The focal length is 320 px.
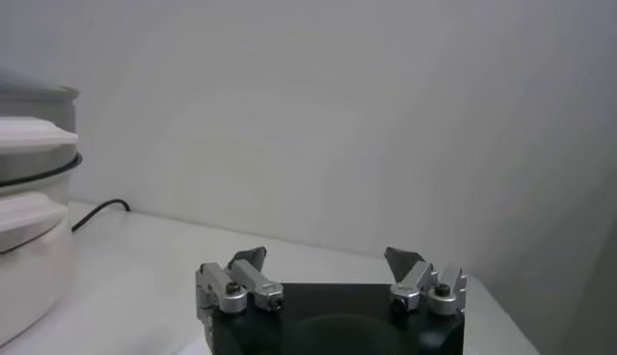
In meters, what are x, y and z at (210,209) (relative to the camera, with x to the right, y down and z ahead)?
(-0.186, 0.057, 0.578)

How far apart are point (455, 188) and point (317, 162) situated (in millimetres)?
230

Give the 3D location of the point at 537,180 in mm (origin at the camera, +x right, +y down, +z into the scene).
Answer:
(355, 3, 494)

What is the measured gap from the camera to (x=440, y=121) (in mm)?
495

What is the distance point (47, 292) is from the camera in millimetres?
299

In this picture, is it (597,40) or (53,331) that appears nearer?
(53,331)

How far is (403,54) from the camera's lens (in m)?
0.483

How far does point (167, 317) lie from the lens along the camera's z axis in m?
0.338

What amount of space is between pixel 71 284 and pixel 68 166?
0.142 metres

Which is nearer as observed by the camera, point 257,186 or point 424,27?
point 424,27

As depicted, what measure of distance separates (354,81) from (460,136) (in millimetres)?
188

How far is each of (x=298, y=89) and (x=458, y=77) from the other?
0.815ft

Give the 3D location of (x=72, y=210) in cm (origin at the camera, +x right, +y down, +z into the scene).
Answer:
(-43.5, 5.8, 56.8)

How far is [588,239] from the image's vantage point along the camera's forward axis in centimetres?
50.2

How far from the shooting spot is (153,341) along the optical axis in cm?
30.3

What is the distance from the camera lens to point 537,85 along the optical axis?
0.466 metres

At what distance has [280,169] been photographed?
54.5cm

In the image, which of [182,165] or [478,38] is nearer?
[478,38]

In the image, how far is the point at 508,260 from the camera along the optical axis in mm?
526

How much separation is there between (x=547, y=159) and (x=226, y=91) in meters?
0.525

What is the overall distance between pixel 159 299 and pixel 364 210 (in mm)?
332
